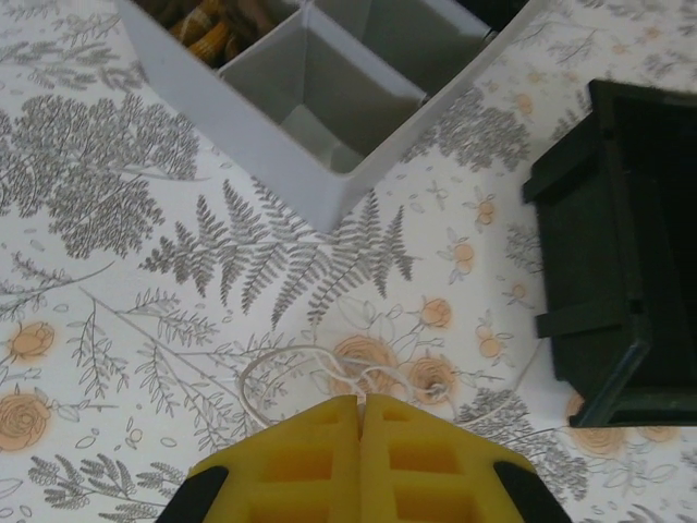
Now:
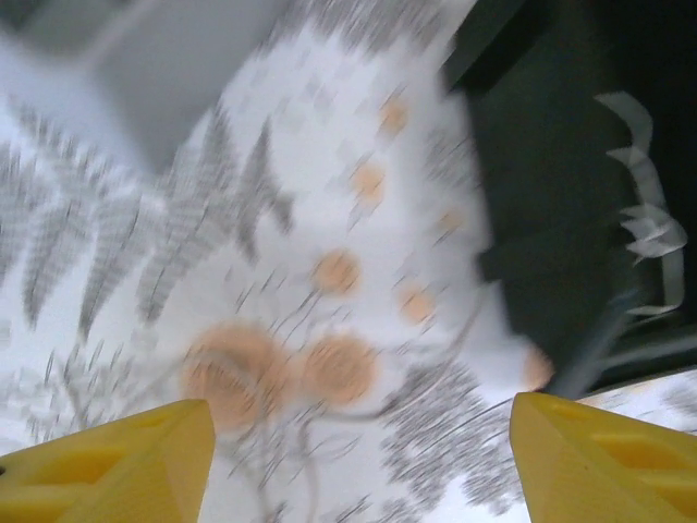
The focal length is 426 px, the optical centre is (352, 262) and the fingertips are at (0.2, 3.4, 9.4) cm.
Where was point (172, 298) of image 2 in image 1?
[329, 311]
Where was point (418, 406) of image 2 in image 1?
[485, 420]
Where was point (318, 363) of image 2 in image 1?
[418, 373]
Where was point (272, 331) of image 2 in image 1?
[390, 346]
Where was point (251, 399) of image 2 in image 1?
[370, 389]
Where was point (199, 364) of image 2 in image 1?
[341, 359]
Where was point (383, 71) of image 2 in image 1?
[482, 182]
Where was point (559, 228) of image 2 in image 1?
[596, 300]
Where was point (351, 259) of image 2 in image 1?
[446, 307]
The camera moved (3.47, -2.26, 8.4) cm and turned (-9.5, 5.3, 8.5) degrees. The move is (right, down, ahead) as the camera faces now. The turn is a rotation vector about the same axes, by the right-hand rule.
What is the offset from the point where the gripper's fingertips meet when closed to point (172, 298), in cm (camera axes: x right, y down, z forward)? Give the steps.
Same point in image 1: (329, 311)
Lens distortion: small
With the camera's turn undone = (329, 311) rotated by (9.5, -5.3, -8.5) degrees = (292, 246)
Shift in x = 292 - 172 = 120 px
Pixels from centre = 292 - 352 = -60 px
Depth = (focal length × move right - pixels from centre × move ahead) / shift = (426 × 3.47 - (-60) × 8.4) / 120 = (1478.22 - (-504)) / 120 = 1982.22 / 120 = 16.5 cm
Right of the camera = (x - centre x) × depth / focal length = (172 - 352) × 16.5 / 426 = -7.0 cm
Down from the camera = (y - centre y) × depth / focal length = (298 - 262) × 16.5 / 426 = 1.4 cm
From the fingertips = (right, down, depth) - fingertips = (-7.0, 1.4, 16.5) - (0.2, 3.4, 9.4) = (-7.2, -2.0, 7.1) cm
Between the fingers? no
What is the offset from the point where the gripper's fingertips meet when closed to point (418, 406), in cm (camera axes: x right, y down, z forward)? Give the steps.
Same point in image 1: (485, 420)
Lens distortion: small
With the camera's turn undone = (485, 420) rotated by (9.5, -5.3, -8.5) degrees = (454, 324)
Shift in y = 324 - 406 = -82 px
Pixels from centre = 324 - 262 = 62 px
Depth = (focal length × move down - pixels from centre × move ahead) / shift = (426 × (-2.26) - 62 × 8.4) / (-82) = (-962.76 - 520.8) / (-82) = -1483.56 / (-82) = 18.1 cm
Right of the camera = (x - centre x) × depth / focal length = (418 - 352) × 18.1 / 426 = 2.8 cm
Down from the camera = (y - centre y) × depth / focal length = (406 - 262) × 18.1 / 426 = 6.1 cm
From the fingertips = (right, down, depth) - fingertips = (2.8, 6.1, 18.1) - (0.2, 3.4, 9.4) = (2.6, 2.7, 8.7) cm
Between the fingers? no
